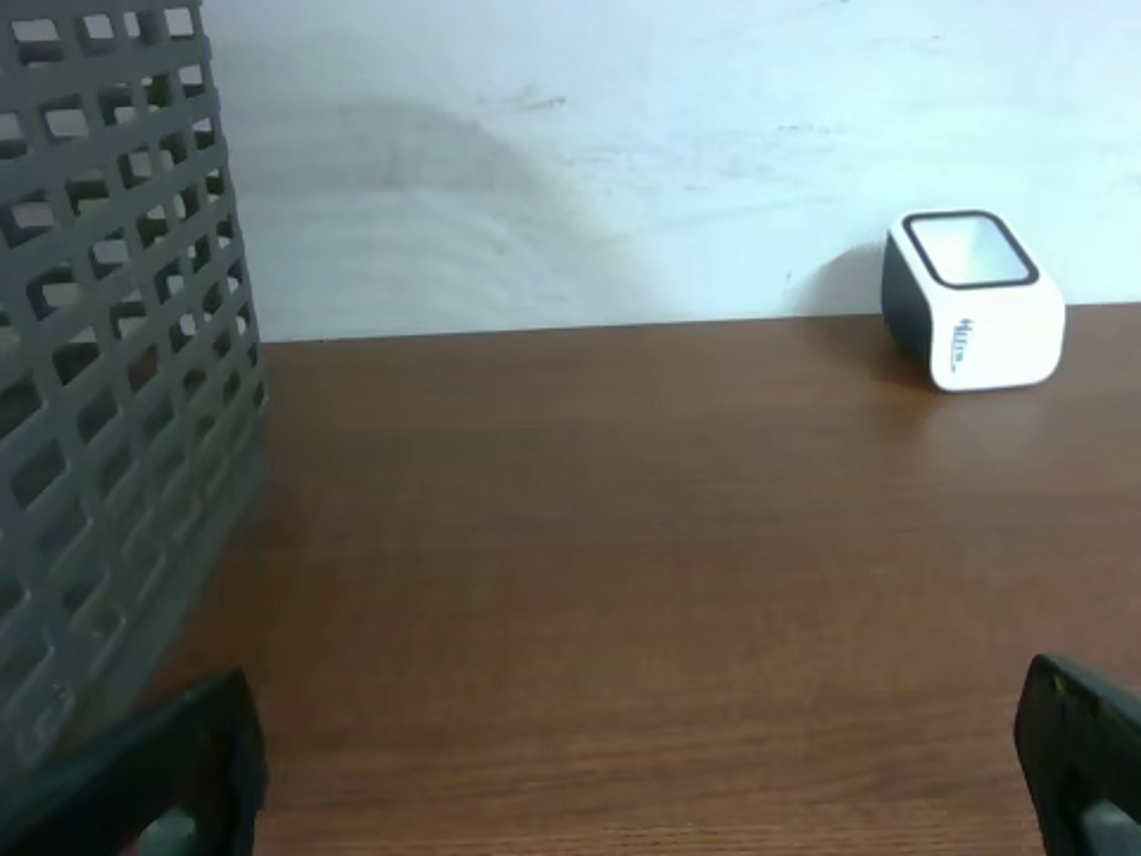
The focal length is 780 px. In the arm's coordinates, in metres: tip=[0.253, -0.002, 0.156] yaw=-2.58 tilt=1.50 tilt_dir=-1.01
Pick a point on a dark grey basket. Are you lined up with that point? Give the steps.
Dark grey basket: at (74, 395)
Spot straight below the gripper: below the image
Offset right in the image ≈ -0.185 m
Offset up in the image ≈ 0.155 m
Image right, in the arm's axes = (cos(yaw), sin(yaw)) = (cos(-2.58), sin(-2.58)) = (-0.846, -0.533)
Image up, in the arm's axes = (-sin(yaw), cos(yaw)) = (0.533, -0.846)
Move = offset right × image right + offset up × image up = -0.185 × (-0.846, -0.533) + 0.155 × (0.533, -0.846) = (0.239, -0.033) m
Goal = tip + move = (0.253, -0.002) + (0.239, -0.033) = (0.492, -0.035) m
Length of the move = √(0.239² + (-0.033)²) = 0.241 m
Lined up (within 0.02 m)? 0.241 ≥ 0.02, so no
